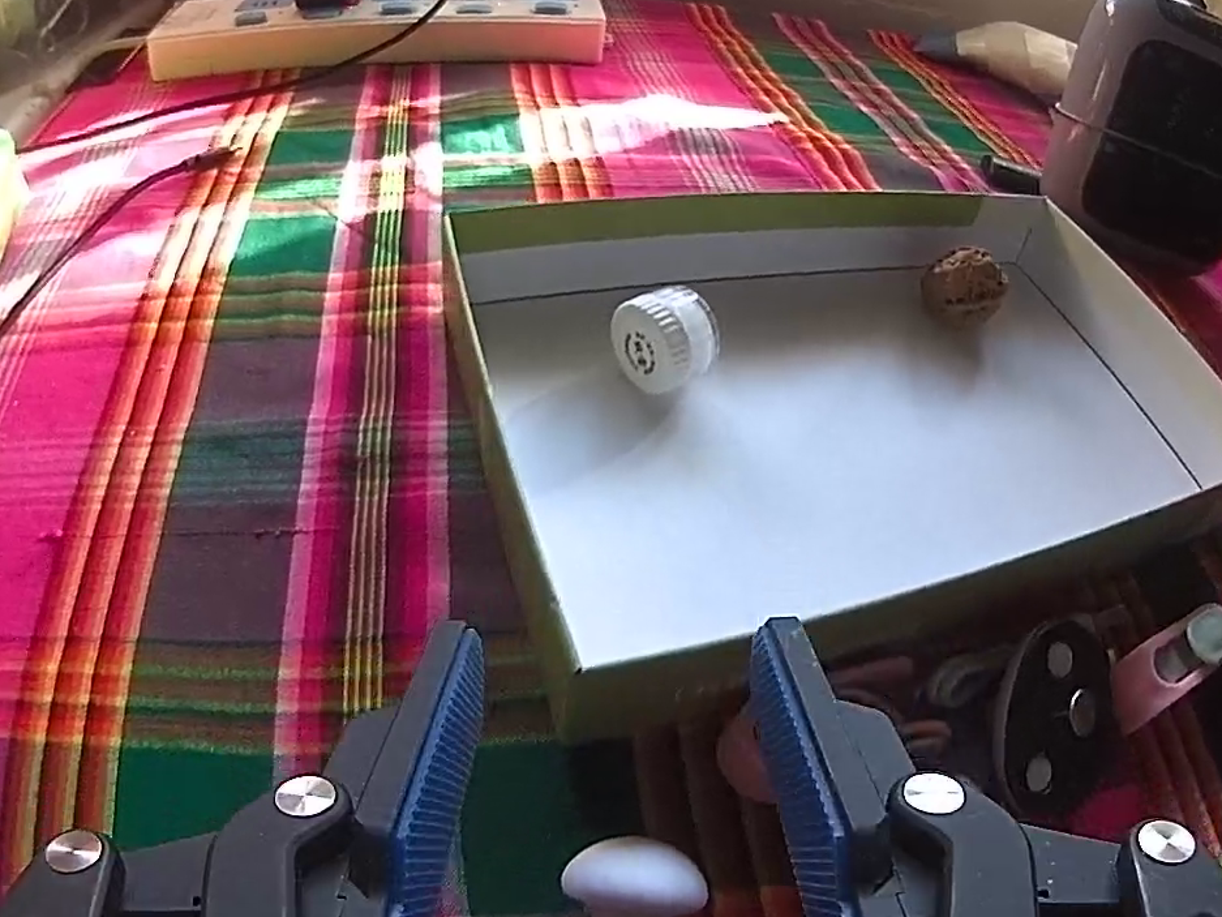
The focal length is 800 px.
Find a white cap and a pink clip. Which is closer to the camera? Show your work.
White cap: at (667, 342), depth ≈ 20.9 cm
Pink clip: at (1167, 665), depth ≈ 16.1 cm
Depths: 16.1 < 20.9
Closer to the camera: pink clip
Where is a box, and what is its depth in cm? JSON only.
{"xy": [870, 471], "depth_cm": 21.7}
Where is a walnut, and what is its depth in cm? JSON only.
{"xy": [964, 288], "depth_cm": 25.2}
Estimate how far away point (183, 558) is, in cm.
17.5
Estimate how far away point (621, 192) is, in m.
0.303
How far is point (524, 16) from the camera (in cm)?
37.6
